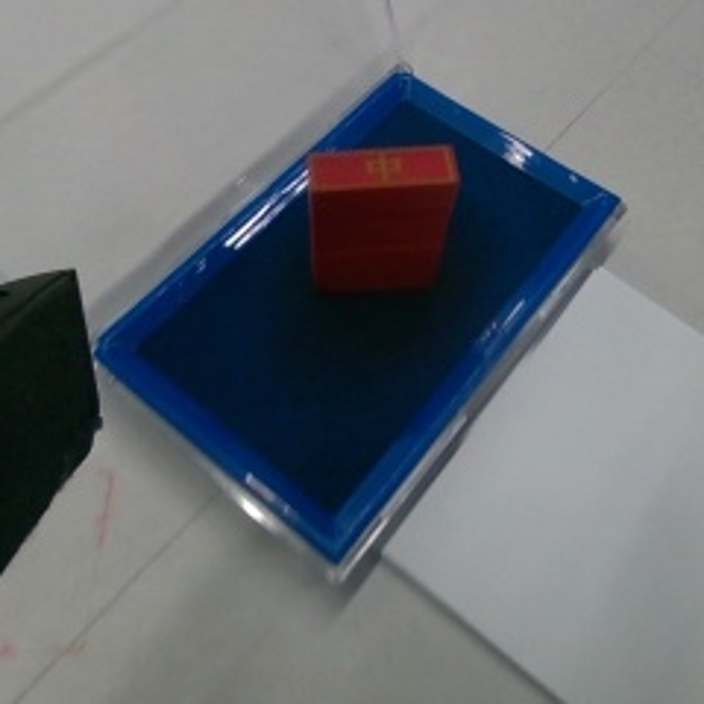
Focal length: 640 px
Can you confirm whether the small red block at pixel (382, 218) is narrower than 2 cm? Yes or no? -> no
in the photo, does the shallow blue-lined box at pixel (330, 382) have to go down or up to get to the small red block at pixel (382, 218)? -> up
